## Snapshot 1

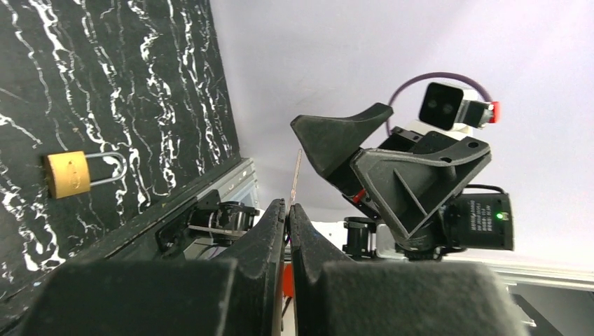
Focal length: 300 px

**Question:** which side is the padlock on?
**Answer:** left

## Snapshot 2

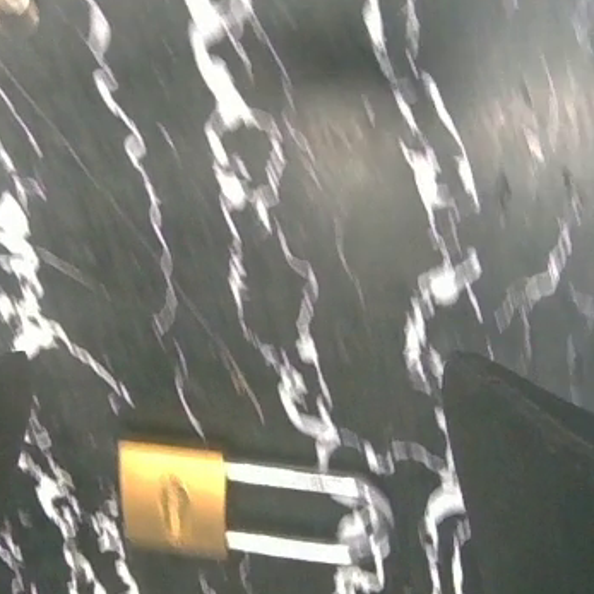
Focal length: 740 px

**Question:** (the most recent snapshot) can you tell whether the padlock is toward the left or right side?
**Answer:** left

